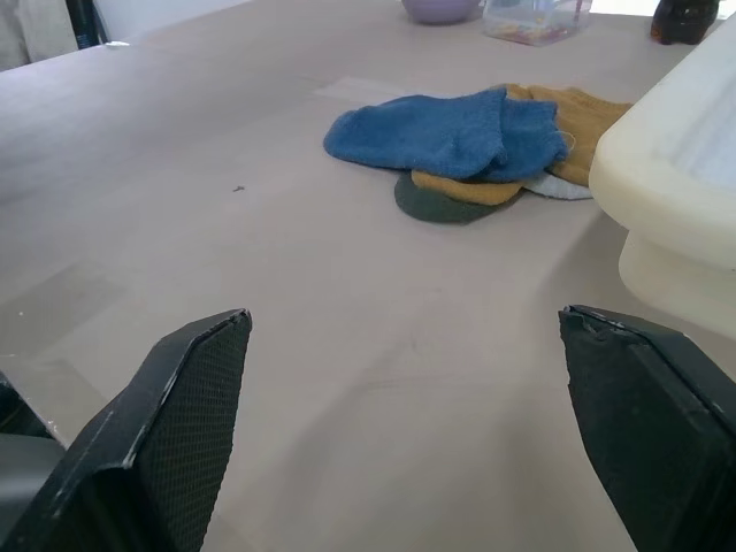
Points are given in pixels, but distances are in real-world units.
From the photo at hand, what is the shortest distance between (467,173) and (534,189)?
44mm

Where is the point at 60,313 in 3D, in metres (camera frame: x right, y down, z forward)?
(-0.162, 0.020, 0.241)

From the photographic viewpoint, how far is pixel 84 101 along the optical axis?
510 millimetres

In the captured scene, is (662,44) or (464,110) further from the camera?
(662,44)

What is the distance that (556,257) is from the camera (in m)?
0.242

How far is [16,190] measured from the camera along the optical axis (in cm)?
35.6

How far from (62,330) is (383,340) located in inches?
6.54

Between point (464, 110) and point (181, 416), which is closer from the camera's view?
point (181, 416)

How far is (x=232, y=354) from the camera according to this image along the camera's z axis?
9.0 cm

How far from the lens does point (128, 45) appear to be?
68.5cm

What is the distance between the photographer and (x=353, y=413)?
178 millimetres

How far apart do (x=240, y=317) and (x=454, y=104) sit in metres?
0.276

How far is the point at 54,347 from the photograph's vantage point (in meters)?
0.224

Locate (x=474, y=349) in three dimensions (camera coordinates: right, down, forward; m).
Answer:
(0.049, 0.032, 0.198)

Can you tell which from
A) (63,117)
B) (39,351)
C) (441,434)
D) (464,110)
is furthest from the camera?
(63,117)

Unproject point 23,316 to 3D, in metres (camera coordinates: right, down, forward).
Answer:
(-0.182, 0.022, 0.241)

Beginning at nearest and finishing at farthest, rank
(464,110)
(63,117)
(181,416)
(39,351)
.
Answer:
1. (181,416)
2. (39,351)
3. (464,110)
4. (63,117)

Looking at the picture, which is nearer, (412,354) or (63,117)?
(412,354)

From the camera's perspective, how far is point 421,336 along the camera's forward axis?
0.679 feet

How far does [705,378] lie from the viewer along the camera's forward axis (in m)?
0.064

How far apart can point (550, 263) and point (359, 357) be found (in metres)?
0.115

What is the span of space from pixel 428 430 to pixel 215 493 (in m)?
0.106
